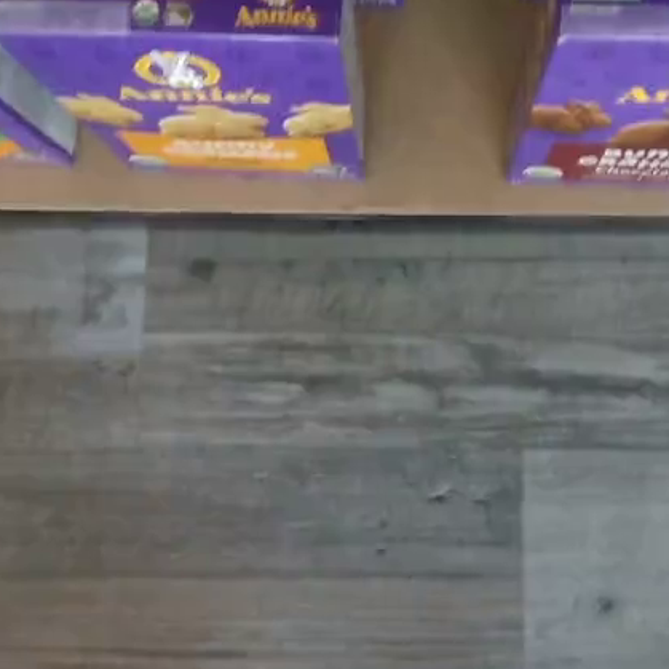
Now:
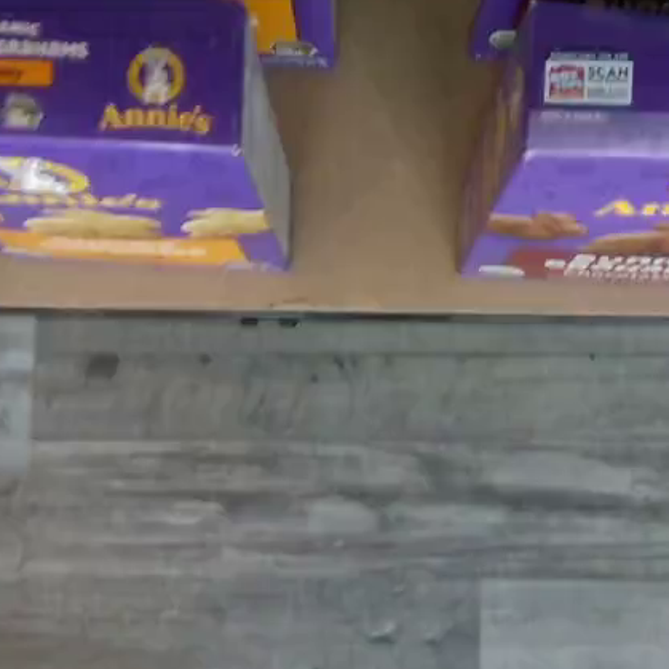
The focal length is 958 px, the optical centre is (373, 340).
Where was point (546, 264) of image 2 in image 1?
[581, 161]
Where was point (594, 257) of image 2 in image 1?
[620, 152]
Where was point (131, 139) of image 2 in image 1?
[259, 33]
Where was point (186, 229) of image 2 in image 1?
[286, 126]
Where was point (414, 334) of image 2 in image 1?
[467, 242]
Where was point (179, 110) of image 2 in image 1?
[294, 10]
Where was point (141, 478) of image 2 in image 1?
[235, 363]
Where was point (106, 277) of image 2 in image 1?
[211, 184]
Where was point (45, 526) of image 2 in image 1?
[156, 402]
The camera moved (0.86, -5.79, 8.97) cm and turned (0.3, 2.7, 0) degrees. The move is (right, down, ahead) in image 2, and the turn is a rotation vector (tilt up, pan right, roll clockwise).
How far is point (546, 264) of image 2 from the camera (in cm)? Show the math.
In image 1: (581, 161)
Lens distortion: small
Corrected for the turn = (581, 161) rotated by (-0.3, -2.7, 0) degrees = (534, 168)
Disparity in y = 168 - 264 = -96 px
Pixels from centre = 168 - 340 = -172 px
Depth = (focal length · move down - pixels from centre · move ahead) / disparity = (958 · (-5.79) - (-172) · 8.97) / (-96) = (-5546.82 - (-1542.84)) / (-96) = -4003.98 / (-96) = 41.7 cm
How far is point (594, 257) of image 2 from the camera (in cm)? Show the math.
In image 1: (620, 152)
Lens distortion: small
Corrected for the turn = (620, 152) rotated by (-0.3, -2.7, 0) degrees = (572, 159)
Disparity in y = 159 - 257 = -98 px
Pixels from centre = 159 - 340 = -181 px
Depth = (focal length · move down - pixels from centre · move ahead) / disparity = (958 · (-5.79) - (-181) · 8.97) / (-98) = (-5546.82 - (-1623.57)) / (-98) = -3923.25 / (-98) = 40.0 cm
